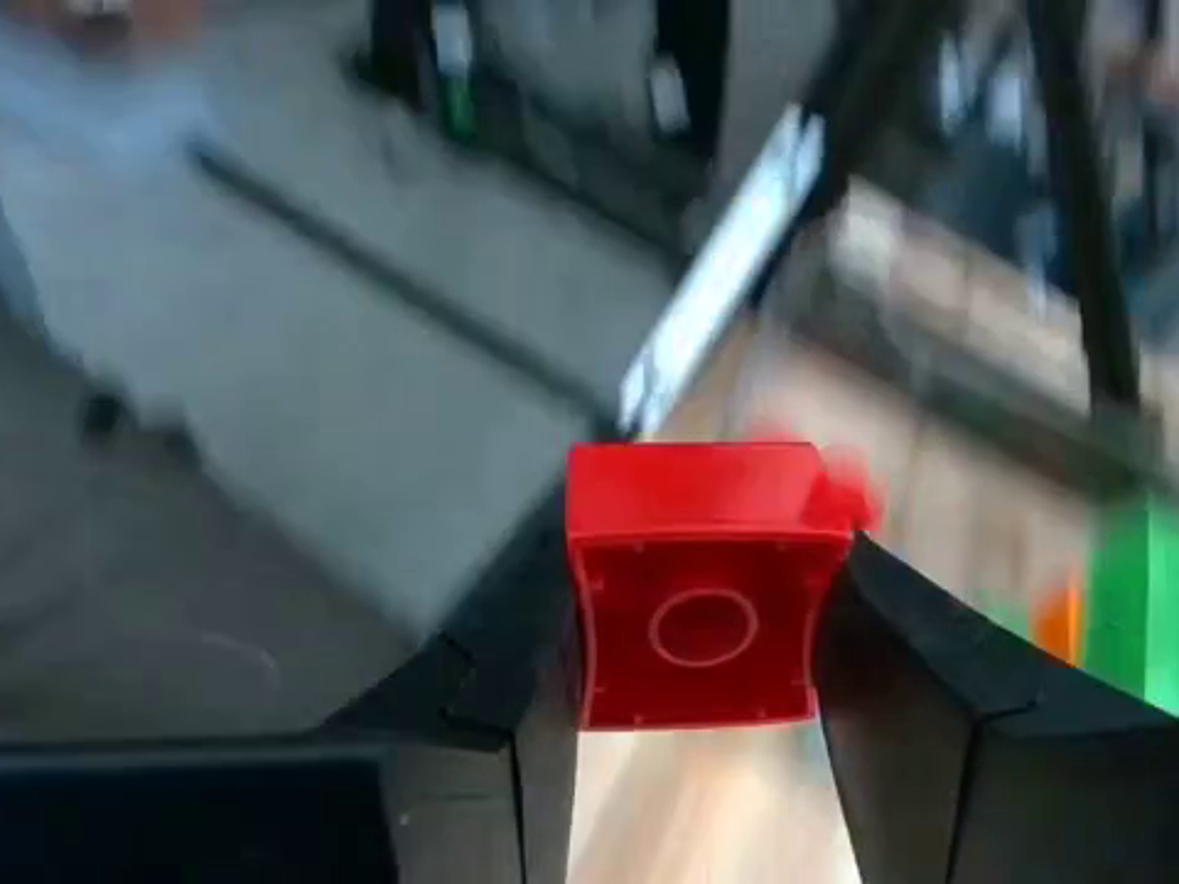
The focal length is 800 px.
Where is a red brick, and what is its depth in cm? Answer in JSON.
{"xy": [698, 585], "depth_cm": 8.7}
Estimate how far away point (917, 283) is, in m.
0.503
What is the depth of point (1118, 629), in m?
0.298
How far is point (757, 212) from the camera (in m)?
0.361
